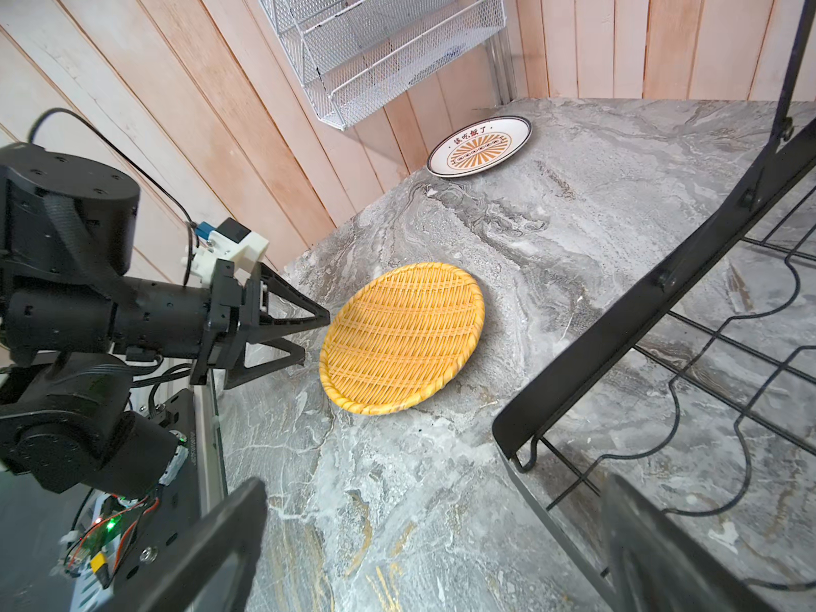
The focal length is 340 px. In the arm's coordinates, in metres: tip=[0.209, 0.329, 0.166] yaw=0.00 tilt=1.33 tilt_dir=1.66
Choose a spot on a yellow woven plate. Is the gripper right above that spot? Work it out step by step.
Yellow woven plate: pixel (402, 336)
Spot straight below the gripper: (525, 602)
Offset right in the picture ≈ -0.081 m
Offset up in the picture ≈ 0.202 m
Picture right, in the arm's axes = (cos(yaw), sin(yaw)) = (cos(0.00), sin(0.00)) = (1.000, 0.000)
Picture up, in the arm's axes = (-sin(yaw), cos(yaw)) = (0.000, 1.000)
Move = offset right × picture right + offset up × picture up = -0.081 × (1.000, 0.000) + 0.202 × (0.000, 1.000) = (-0.081, 0.202) m
Goal = tip + move = (0.209, 0.329) + (-0.081, 0.202) = (0.128, 0.531) m
Distance to move = √((-0.081)² + 0.202²) = 0.218 m
Lined up (within 0.02 m)? 0.218 ≥ 0.02, so no
